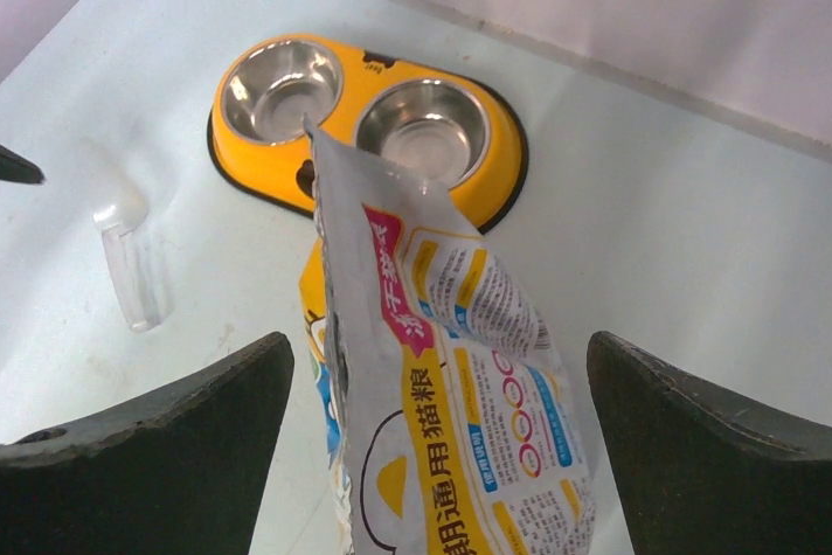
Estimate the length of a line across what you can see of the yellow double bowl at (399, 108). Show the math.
Actual size ≈ 34.6 cm
Opposite edges: (216, 98), (522, 184)
Size in the image = √((522 − 216)² + (184 − 98)²) = 318 px
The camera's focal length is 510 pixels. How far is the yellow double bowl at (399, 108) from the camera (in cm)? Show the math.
Depth = focal length × actual size ÷ size in the image = 510 × 34.6 ÷ 318 = 55.5 cm
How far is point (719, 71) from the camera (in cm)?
49.3
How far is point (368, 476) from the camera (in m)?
0.189
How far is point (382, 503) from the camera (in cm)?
19.1
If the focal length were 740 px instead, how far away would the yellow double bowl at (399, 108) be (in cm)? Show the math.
Depth = focal length × actual size ÷ size in the image = 740 × 34.6 ÷ 318 = 80.5 cm
